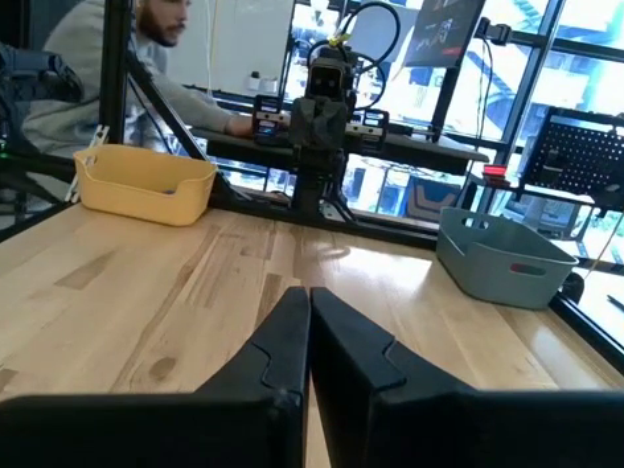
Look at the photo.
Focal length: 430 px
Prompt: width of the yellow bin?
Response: 19.3 cm

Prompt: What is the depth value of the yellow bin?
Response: 62.5 cm

